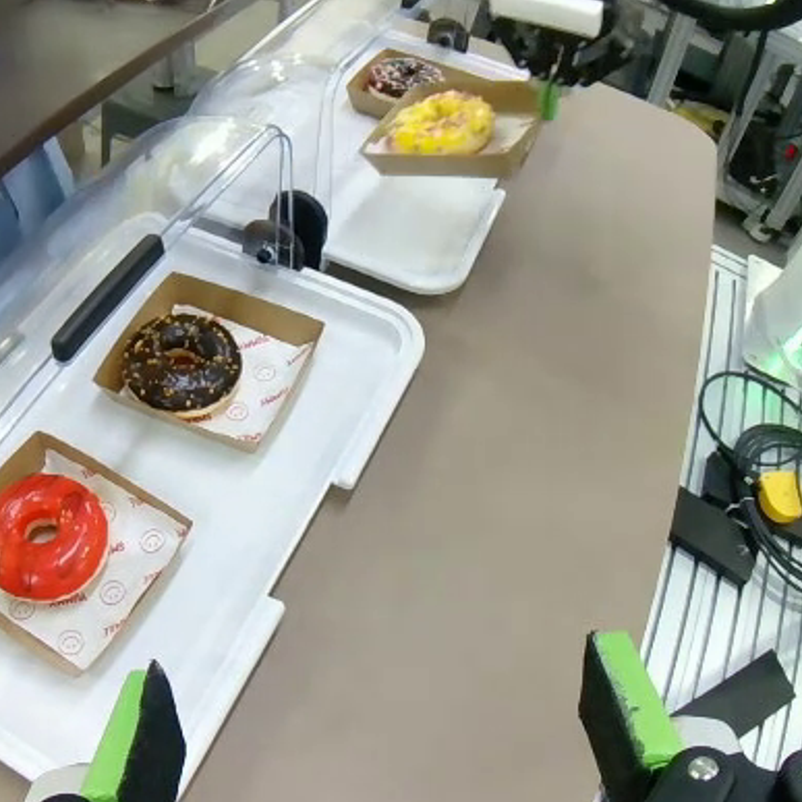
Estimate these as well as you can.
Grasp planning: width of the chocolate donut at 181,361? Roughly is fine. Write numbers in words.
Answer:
Ninety-two millimetres
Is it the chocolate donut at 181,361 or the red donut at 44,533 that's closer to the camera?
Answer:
The red donut
